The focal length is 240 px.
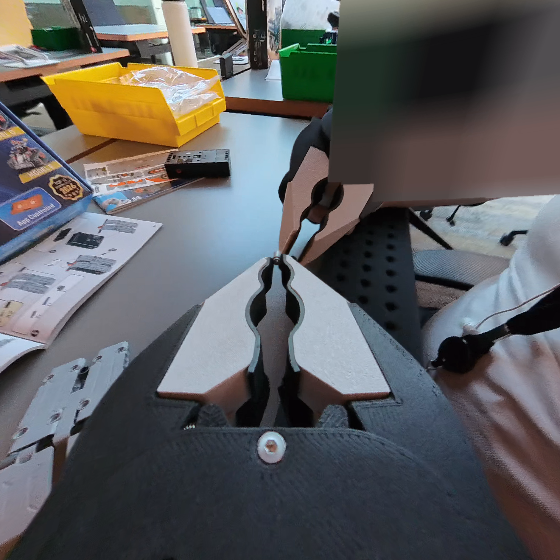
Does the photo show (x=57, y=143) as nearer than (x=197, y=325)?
No

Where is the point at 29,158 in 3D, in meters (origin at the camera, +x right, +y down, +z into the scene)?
(-0.282, -0.137, 0.268)

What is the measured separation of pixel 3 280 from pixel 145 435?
322 millimetres

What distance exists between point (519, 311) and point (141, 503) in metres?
0.265

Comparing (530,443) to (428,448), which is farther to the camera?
(530,443)

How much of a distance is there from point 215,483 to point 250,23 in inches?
53.94

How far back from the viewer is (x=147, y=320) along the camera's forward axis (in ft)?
0.743

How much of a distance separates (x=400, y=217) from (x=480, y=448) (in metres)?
0.245

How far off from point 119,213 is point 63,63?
5.971ft

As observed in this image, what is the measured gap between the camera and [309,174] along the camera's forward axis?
0.639 feet

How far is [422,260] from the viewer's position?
1.403 feet

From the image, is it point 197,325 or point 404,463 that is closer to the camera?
point 404,463

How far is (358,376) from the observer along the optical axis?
69mm

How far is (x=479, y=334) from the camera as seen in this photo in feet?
0.661

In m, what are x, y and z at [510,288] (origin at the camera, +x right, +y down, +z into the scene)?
(0.203, 0.007, 0.213)

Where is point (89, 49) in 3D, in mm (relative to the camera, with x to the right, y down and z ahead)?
(-1279, -1542, 1601)

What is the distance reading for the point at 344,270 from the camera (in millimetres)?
244

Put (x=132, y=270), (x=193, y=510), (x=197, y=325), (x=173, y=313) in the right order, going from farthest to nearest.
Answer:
1. (x=132, y=270)
2. (x=173, y=313)
3. (x=197, y=325)
4. (x=193, y=510)

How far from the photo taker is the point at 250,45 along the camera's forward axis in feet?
3.207

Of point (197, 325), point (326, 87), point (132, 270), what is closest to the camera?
point (197, 325)

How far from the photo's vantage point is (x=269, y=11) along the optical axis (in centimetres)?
93.3

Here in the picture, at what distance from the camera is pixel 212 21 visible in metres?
3.300

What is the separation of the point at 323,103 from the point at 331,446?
80.5 centimetres
